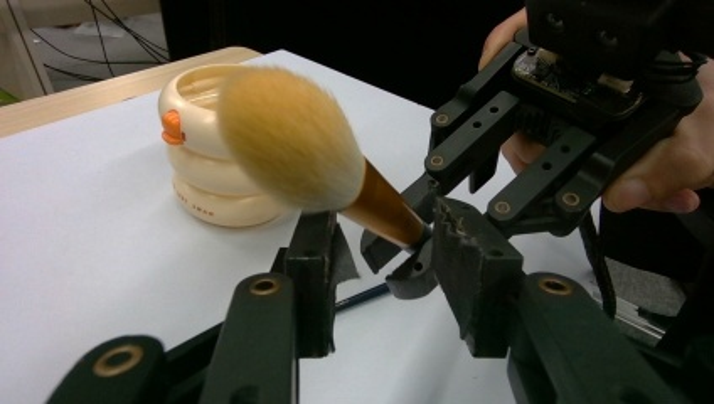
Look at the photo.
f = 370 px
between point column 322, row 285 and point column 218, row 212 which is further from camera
point column 218, row 212

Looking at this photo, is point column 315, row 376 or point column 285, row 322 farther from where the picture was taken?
point column 315, row 376

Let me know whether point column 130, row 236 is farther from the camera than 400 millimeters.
no

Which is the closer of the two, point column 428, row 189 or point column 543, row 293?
point column 543, row 293

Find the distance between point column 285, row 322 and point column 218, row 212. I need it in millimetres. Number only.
227

